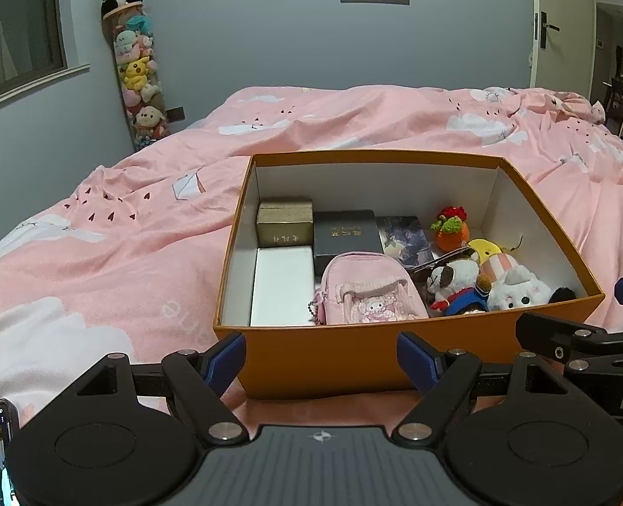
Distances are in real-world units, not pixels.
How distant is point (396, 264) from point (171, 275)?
0.20 metres

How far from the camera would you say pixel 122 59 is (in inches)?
55.43

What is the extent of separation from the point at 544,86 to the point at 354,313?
2095 millimetres

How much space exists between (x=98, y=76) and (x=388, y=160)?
1890 millimetres

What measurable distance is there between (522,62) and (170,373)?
2311mm

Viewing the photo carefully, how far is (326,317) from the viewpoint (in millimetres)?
252

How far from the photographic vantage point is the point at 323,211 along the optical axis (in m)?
0.38

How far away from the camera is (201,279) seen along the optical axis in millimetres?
266

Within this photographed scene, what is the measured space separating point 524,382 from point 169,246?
32.3 cm

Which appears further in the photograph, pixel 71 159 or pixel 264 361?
pixel 71 159

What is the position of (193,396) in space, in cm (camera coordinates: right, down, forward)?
(-3.0, 3.6, 7.2)

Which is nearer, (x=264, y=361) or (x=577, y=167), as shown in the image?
(x=264, y=361)

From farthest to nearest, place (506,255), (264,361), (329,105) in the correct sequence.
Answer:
(329,105), (506,255), (264,361)

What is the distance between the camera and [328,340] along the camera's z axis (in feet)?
0.61

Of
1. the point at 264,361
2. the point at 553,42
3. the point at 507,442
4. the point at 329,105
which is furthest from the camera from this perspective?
the point at 553,42

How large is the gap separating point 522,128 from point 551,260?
2.087 ft

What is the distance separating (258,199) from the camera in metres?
0.36

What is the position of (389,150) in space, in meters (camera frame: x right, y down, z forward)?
(0.082, -0.108, 0.322)

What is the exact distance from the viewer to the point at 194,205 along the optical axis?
15.09 inches

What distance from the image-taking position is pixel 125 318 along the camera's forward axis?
0.658 ft

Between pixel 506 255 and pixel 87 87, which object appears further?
pixel 87 87

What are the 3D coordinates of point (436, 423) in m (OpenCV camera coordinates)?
(0.027, 0.038, 0.060)

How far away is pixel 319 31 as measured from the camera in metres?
1.56
